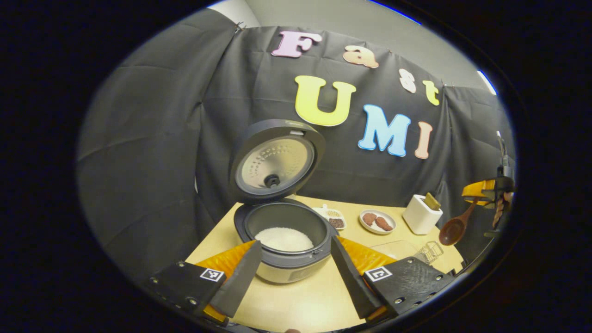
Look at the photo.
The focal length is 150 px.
The camera sees the spot at (x=332, y=99) at a depth of 29 in.
The actual distance between the spot at (x=201, y=213) and the spot at (x=332, y=99) is close to 46 in.
distance from the spot at (x=348, y=217) to the spot at (x=420, y=191) is roughly 33 in
Between the spot at (x=249, y=68) and the spot at (x=201, y=213), the one that comes first in depth is the spot at (x=249, y=68).
The distance separating the spot at (x=391, y=217) and the spot at (x=228, y=123) is roughly 44 in.
